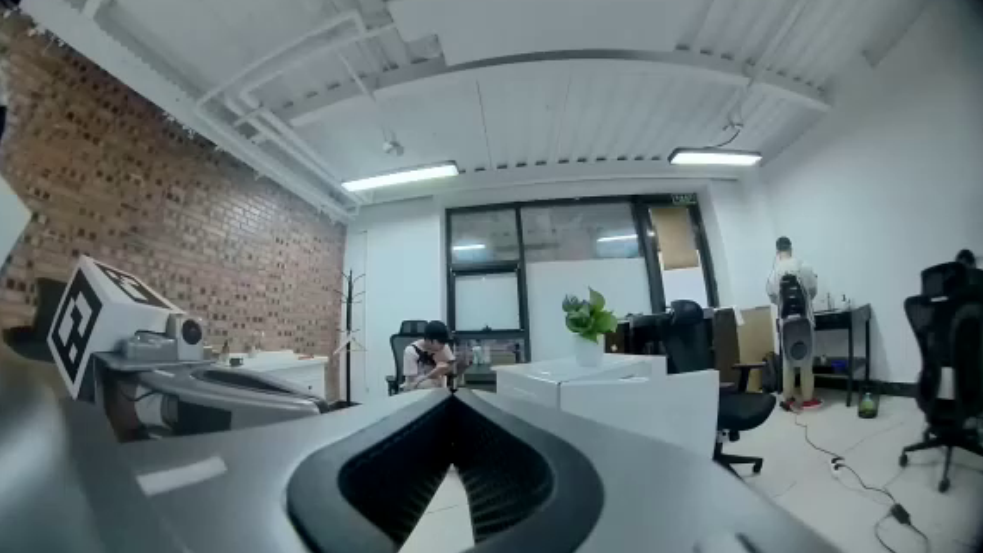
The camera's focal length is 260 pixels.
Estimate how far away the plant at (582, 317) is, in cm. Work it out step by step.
Real size ≈ 12.2 cm
Opposite edges: (567, 328), (605, 303)
Size in pixels = √((605 - 567)² + (328 - 303)²) = 45 px
Depth = focal length × real size / size in pixels = 260 × 12.2 / 45 = 70.5 cm
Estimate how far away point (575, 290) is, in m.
2.923
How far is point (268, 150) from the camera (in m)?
2.049
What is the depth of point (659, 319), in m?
1.368
